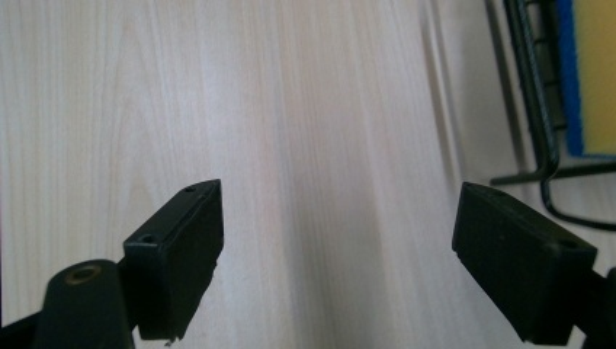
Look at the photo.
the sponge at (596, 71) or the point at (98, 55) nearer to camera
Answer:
The sponge at (596, 71).
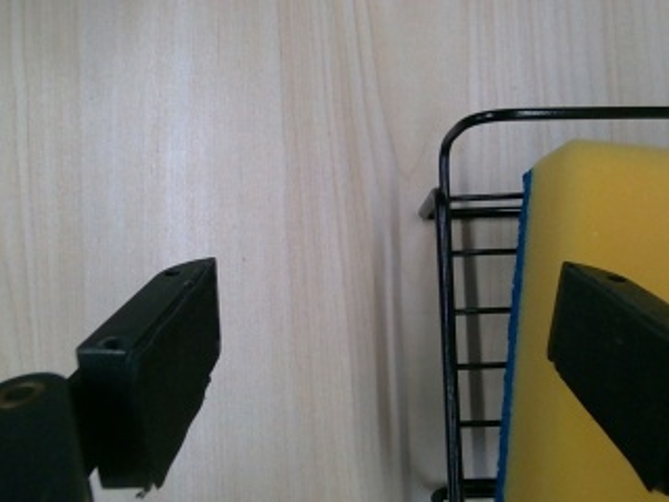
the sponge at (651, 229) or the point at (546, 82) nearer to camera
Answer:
The sponge at (651, 229).
